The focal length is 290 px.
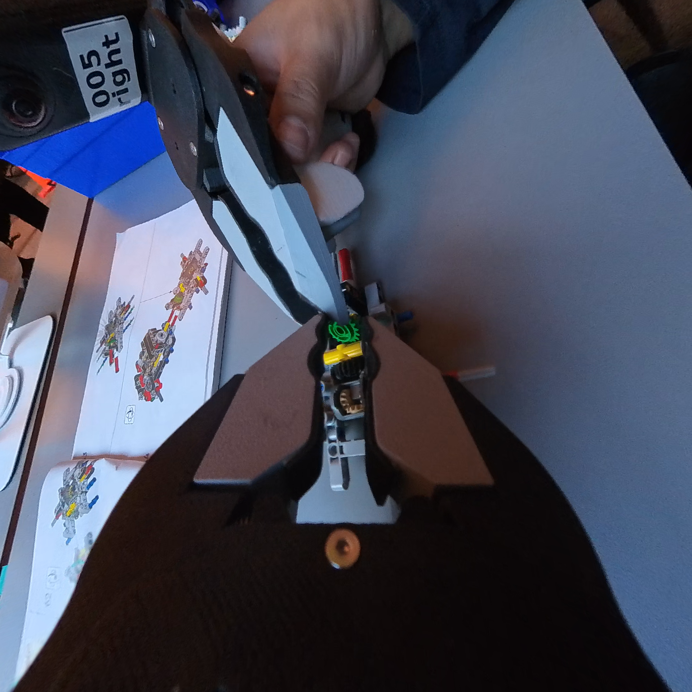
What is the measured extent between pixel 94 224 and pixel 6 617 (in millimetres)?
463

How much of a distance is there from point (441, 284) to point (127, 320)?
1.043 feet

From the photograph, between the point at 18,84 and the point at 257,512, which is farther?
the point at 18,84

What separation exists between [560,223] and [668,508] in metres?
0.13

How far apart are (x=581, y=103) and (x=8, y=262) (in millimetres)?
573

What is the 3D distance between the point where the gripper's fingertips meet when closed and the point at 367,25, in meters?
0.16

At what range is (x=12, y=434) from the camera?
0.37 metres

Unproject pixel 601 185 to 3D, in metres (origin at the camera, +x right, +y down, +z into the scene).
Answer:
(0.125, -0.078, 0.142)

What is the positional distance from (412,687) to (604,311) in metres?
0.15

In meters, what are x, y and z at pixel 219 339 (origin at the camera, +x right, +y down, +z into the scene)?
(-0.103, -0.005, 0.236)

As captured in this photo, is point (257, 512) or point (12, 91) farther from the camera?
point (12, 91)

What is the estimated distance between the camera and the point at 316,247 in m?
0.13

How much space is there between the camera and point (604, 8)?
805 millimetres

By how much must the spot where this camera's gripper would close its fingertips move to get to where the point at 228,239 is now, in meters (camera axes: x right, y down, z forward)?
(-0.069, -0.048, 0.020)

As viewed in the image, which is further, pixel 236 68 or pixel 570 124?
pixel 570 124

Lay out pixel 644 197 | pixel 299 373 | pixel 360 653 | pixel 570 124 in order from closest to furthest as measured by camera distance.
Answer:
pixel 360 653, pixel 299 373, pixel 644 197, pixel 570 124

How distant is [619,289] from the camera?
129 millimetres

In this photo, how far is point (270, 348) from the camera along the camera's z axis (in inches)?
8.42

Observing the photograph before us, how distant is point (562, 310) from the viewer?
0.14 meters

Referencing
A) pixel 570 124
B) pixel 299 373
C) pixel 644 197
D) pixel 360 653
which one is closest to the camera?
pixel 360 653

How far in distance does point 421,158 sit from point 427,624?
0.745ft

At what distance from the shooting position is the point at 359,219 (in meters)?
0.20

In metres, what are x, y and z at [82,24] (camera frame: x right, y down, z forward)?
(-0.105, -0.128, 0.115)

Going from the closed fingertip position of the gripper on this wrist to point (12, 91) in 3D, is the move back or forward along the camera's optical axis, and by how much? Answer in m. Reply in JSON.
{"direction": "back", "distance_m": 0.041}

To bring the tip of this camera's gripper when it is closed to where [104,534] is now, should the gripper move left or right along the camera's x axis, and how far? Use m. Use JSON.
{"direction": "left", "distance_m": 0.046}

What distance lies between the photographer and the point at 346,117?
19.1 cm

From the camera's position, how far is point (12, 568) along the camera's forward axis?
296mm
